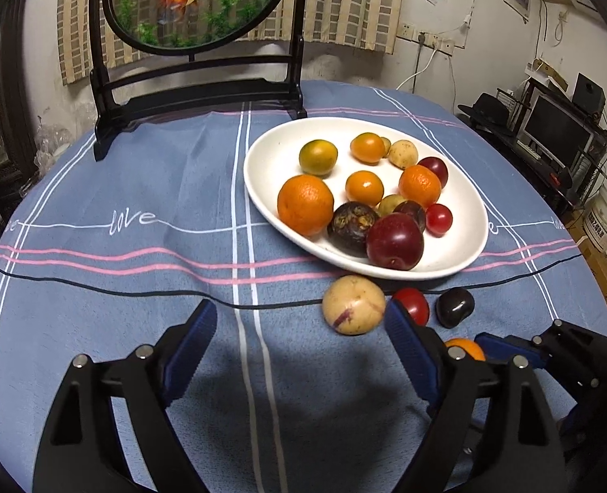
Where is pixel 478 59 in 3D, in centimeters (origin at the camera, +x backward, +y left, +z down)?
(-77.8, -94.2, -97.5)

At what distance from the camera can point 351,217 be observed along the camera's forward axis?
0.595 ft

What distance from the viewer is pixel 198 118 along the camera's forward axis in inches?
13.75

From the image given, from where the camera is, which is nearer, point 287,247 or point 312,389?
point 312,389

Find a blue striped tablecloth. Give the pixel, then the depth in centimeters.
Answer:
(138,261), 16.7 centimeters

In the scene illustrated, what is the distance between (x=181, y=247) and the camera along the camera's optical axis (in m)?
0.186

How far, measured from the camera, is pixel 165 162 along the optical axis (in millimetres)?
262

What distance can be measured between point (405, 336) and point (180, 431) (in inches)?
5.24

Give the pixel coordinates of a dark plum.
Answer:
(454, 308)

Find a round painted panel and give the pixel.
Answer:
(196, 11)

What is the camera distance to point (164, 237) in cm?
18.2

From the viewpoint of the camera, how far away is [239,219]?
0.693 ft

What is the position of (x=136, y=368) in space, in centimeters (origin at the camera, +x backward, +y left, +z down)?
(-6.0, 5.3, 4.0)

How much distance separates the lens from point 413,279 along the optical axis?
151mm

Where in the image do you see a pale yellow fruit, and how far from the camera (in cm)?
(353, 304), 14.4 cm

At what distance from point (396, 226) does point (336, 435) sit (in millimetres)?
133

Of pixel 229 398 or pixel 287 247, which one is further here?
pixel 287 247

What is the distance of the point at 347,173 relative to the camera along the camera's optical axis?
268 mm

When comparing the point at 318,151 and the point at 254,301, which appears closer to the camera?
the point at 254,301

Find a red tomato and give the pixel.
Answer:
(413, 304)

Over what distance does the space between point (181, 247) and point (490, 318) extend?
271 millimetres

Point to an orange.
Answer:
(466, 348)

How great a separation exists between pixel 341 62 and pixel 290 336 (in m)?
1.100
